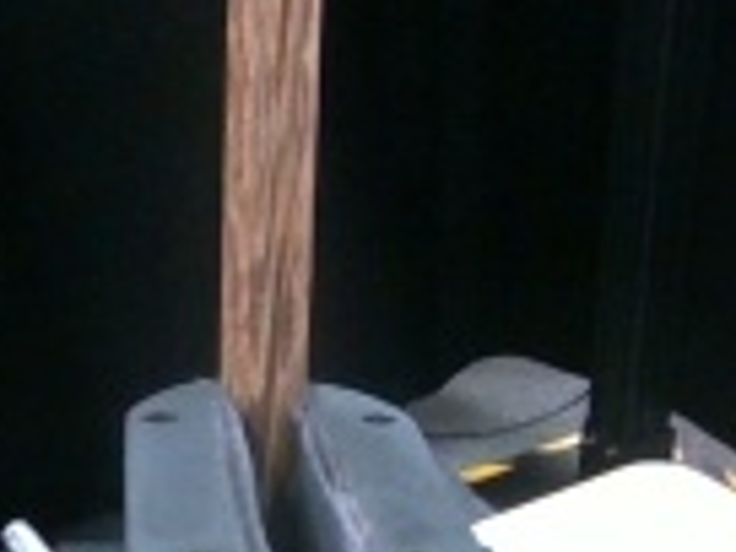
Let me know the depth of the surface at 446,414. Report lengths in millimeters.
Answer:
It's roughly 1818 mm from the lens.
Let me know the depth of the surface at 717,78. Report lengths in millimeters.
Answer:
It's roughly 1482 mm from the lens.
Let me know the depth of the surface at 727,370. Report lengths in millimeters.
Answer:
It's roughly 1572 mm from the lens.
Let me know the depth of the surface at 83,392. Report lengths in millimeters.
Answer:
It's roughly 1448 mm from the lens.
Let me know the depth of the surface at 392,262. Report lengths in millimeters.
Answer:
It's roughly 1743 mm from the lens.
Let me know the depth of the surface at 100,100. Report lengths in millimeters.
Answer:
It's roughly 1342 mm from the lens.
